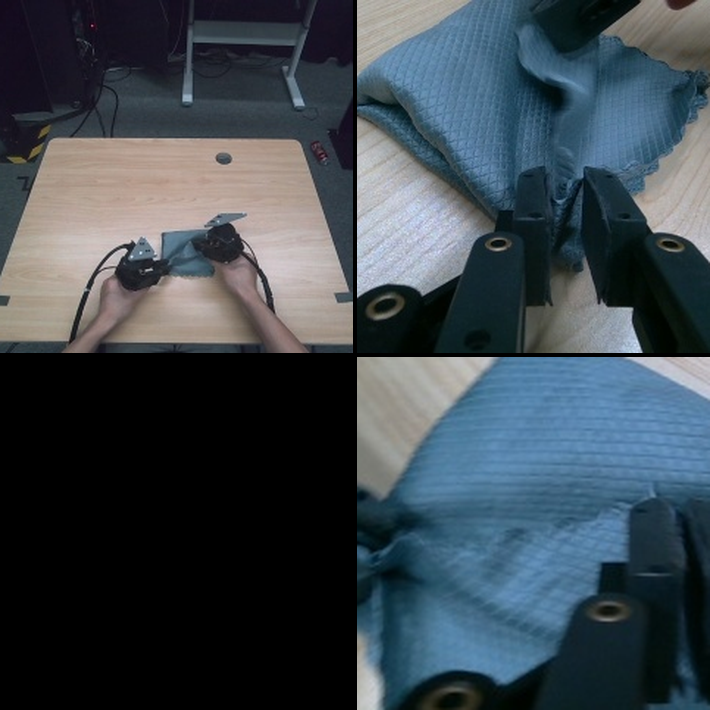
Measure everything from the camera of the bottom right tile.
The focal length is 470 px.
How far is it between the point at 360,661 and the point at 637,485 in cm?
9.2

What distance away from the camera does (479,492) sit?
122 mm

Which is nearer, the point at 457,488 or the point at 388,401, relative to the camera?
the point at 457,488

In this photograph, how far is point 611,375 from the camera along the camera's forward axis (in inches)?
5.14

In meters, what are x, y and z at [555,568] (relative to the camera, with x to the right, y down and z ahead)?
(0.005, 0.008, 0.108)

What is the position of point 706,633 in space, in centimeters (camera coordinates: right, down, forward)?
(2.7, 1.6, 7.1)

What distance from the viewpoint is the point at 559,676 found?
58 millimetres

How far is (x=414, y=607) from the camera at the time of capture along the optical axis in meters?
0.12

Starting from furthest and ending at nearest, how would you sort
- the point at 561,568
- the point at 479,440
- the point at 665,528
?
the point at 479,440 > the point at 561,568 > the point at 665,528

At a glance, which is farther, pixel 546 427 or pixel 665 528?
pixel 546 427

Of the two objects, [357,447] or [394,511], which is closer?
[394,511]

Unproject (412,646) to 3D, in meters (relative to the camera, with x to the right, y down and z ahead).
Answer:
(-0.027, 0.026, 0.117)

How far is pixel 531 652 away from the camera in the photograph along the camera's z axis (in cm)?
10.7

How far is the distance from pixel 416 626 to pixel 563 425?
2.40 inches

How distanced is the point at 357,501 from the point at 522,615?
0.05 m

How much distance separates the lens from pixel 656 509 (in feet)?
0.30

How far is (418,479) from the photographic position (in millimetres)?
133

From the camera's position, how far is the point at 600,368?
0.443ft

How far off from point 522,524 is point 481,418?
3.5 cm

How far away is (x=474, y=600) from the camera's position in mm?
115

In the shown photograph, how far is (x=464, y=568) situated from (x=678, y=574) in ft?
0.20

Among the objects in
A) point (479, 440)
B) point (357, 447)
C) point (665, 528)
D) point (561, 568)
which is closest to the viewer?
point (665, 528)
